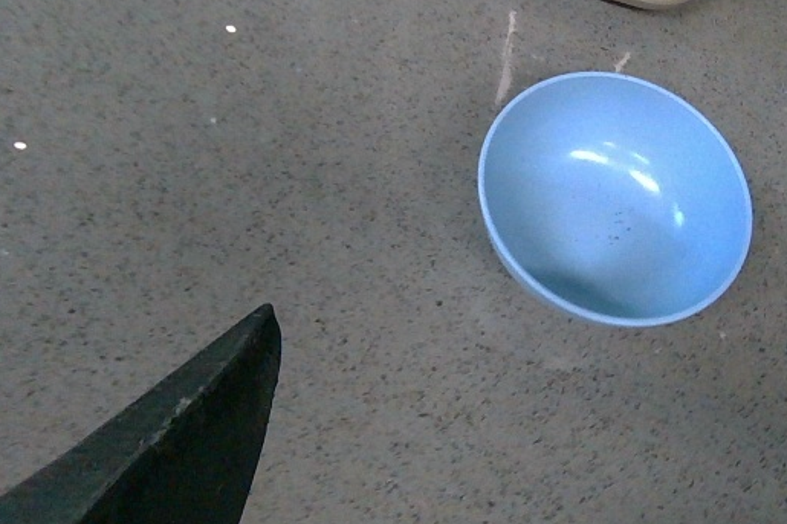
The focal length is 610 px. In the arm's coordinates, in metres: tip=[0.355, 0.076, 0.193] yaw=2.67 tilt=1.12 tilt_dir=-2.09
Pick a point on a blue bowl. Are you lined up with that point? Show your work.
Blue bowl: at (616, 199)
Where the gripper would land, going straight down: (435, 502)
Error right in the image ≈ 0.094 m
Error up in the image ≈ 0.153 m
Image right, in the arm's axes = (cos(yaw), sin(yaw)) = (cos(2.67), sin(2.67)) = (-0.891, 0.454)
Image up, in the arm's axes = (-sin(yaw), cos(yaw)) = (-0.454, -0.891)
Move = error right * image right + error up * image up = 0.094 * (-0.891, 0.454) + 0.153 * (-0.454, -0.891) = (-0.153, -0.094) m
Target = tip + move = (0.355, 0.076) + (-0.153, -0.094) = (0.202, -0.018) m
Distance to move = sqrt((-0.153)^2 + (-0.094)^2) = 0.180 m
Lined up (within 0.02 m)? 0.180 >= 0.02, so no
